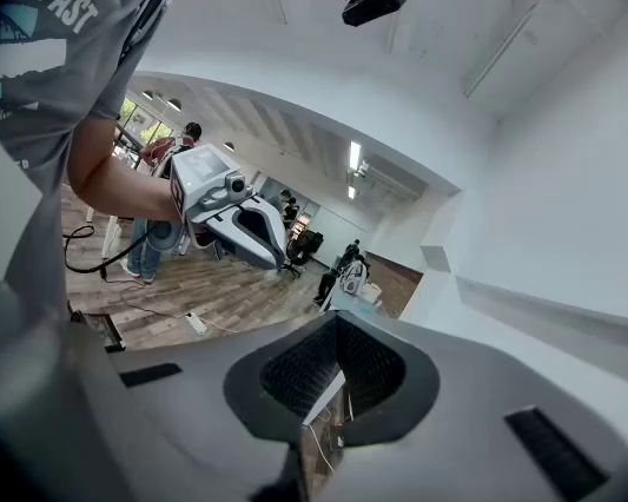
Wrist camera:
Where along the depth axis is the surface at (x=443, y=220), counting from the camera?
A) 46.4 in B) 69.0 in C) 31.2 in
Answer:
A
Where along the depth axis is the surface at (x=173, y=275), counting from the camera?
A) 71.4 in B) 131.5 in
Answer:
A
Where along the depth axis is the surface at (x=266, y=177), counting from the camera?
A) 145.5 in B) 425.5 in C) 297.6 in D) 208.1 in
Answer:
D
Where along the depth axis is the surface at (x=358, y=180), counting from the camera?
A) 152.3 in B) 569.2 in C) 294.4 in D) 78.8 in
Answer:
A
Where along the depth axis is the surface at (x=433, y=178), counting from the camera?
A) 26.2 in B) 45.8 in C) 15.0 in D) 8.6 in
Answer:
B
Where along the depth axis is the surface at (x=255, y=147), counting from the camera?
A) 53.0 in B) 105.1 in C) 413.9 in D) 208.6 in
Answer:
D
